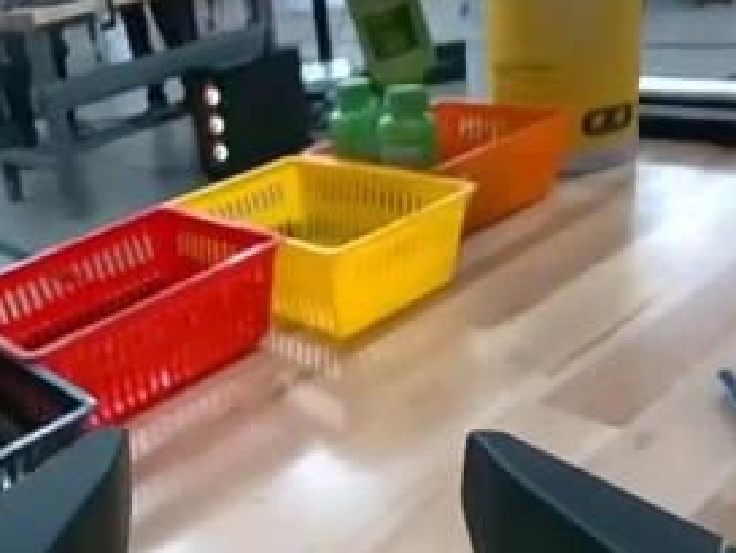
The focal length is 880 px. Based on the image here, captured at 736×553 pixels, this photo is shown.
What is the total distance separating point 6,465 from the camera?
295 millimetres

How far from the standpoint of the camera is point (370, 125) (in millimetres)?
579

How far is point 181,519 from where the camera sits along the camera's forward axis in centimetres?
33.7

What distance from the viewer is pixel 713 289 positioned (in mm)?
487

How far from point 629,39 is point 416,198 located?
219 millimetres

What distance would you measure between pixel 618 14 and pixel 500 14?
78 millimetres

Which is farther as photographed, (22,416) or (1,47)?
(1,47)

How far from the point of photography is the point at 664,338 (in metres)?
0.44

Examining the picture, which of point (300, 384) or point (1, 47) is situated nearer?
point (300, 384)

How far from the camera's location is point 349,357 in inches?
17.71

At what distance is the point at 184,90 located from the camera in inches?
154.28

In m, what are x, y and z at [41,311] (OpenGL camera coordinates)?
(-0.182, -0.019, -0.465)

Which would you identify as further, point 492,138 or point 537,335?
point 492,138

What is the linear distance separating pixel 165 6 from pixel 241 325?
12.500ft

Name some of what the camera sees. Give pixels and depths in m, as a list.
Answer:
- orange bin (508, 144): 0.582 m

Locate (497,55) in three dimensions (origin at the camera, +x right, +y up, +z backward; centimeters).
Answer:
(9.0, 16.0, -66.8)

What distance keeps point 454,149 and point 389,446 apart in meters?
0.35

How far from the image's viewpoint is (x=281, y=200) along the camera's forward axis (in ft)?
1.92
